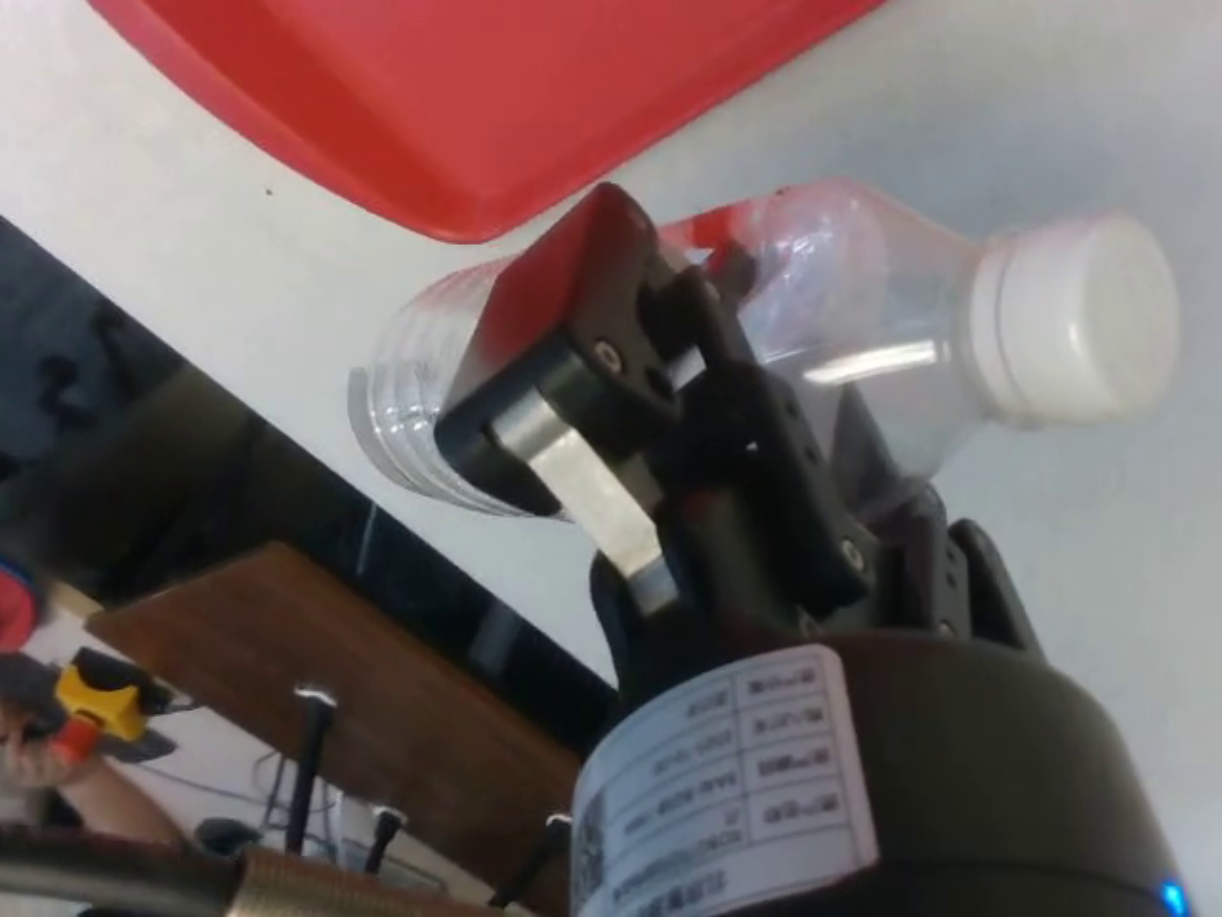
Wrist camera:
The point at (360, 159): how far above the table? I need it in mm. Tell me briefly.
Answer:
Its height is 18 millimetres.
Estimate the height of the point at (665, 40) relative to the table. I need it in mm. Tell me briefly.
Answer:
It's 0 millimetres up.
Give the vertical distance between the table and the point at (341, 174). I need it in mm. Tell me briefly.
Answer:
It's 25 millimetres up.
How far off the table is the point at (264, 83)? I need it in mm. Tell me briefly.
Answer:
Its height is 21 millimetres.
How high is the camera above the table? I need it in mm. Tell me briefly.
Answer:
It's 326 millimetres up.
